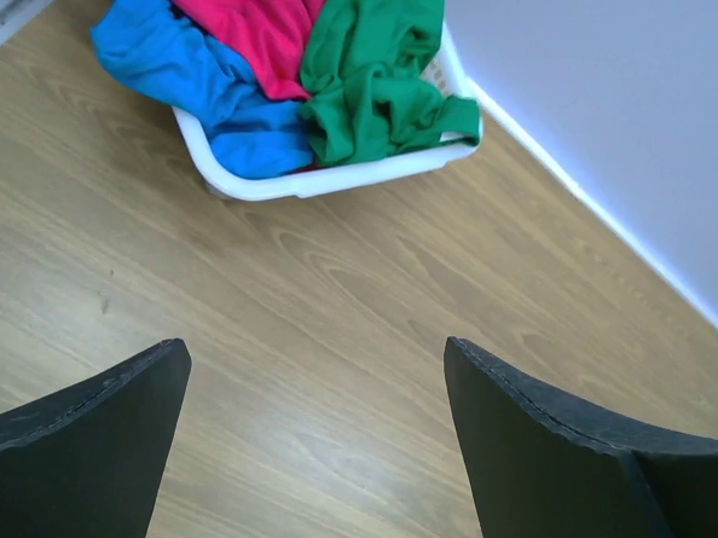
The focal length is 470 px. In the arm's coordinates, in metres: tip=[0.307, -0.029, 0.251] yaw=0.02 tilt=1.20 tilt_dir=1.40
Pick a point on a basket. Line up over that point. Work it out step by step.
Basket: at (307, 184)
Going straight down, the gripper lands at: (187, 394)
Error right in the picture ≈ 0.053 m
Error up in the picture ≈ 0.136 m
Picture right, in the arm's axes = (cos(yaw), sin(yaw)) = (cos(0.02), sin(0.02)) = (1.000, 0.020)
Picture up, in the arm's axes = (-sin(yaw), cos(yaw)) = (-0.020, 1.000)
Move = error right * picture right + error up * picture up = 0.053 * (1.000, 0.020) + 0.136 * (-0.020, 1.000) = (0.050, 0.137) m
Target = tip + move = (0.307, -0.029) + (0.050, 0.137) = (0.357, 0.108) m
Length of the move = sqrt(0.050^2 + 0.137^2) = 0.146 m
Lined up before the move (within 0.02 m)? 0.146 >= 0.02, so no
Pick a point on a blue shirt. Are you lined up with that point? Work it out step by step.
Blue shirt: at (174, 67)
Going straight down, the gripper lands at: (187, 394)
Error right in the picture ≈ -0.042 m
Error up in the picture ≈ 0.182 m
Picture right, in the arm's axes = (cos(yaw), sin(yaw)) = (cos(0.02), sin(0.02)) = (1.000, 0.020)
Picture up, in the arm's axes = (-sin(yaw), cos(yaw)) = (-0.020, 1.000)
Move = error right * picture right + error up * picture up = -0.042 * (1.000, 0.020) + 0.182 * (-0.020, 1.000) = (-0.046, 0.181) m
Target = tip + move = (0.307, -0.029) + (-0.046, 0.181) = (0.261, 0.152) m
Length of the move = sqrt((-0.046)^2 + 0.181^2) = 0.187 m
Lined up (within 0.02 m)? 0.187 >= 0.02, so no
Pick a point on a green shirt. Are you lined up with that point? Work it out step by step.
Green shirt: at (370, 79)
Going straight down, the gripper lands at: (187, 394)
Error right in the picture ≈ 0.087 m
Error up in the picture ≈ 0.212 m
Picture right, in the arm's axes = (cos(yaw), sin(yaw)) = (cos(0.02), sin(0.02)) = (1.000, 0.020)
Picture up, in the arm's axes = (-sin(yaw), cos(yaw)) = (-0.020, 1.000)
Move = error right * picture right + error up * picture up = 0.087 * (1.000, 0.020) + 0.212 * (-0.020, 1.000) = (0.083, 0.214) m
Target = tip + move = (0.307, -0.029) + (0.083, 0.214) = (0.390, 0.185) m
Length of the move = sqrt(0.083^2 + 0.214^2) = 0.230 m
Lined up (within 0.02 m)? 0.230 >= 0.02, so no
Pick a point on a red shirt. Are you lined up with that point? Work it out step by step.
Red shirt: at (261, 36)
Going straight down, the gripper lands at: (187, 394)
Error right in the picture ≈ 0.012 m
Error up in the picture ≈ 0.233 m
Picture right, in the arm's axes = (cos(yaw), sin(yaw)) = (cos(0.02), sin(0.02)) = (1.000, 0.020)
Picture up, in the arm's axes = (-sin(yaw), cos(yaw)) = (-0.020, 1.000)
Move = error right * picture right + error up * picture up = 0.012 * (1.000, 0.020) + 0.233 * (-0.020, 1.000) = (0.007, 0.233) m
Target = tip + move = (0.307, -0.029) + (0.007, 0.233) = (0.314, 0.204) m
Length of the move = sqrt(0.007^2 + 0.233^2) = 0.233 m
Lined up (within 0.02 m)? 0.233 >= 0.02, so no
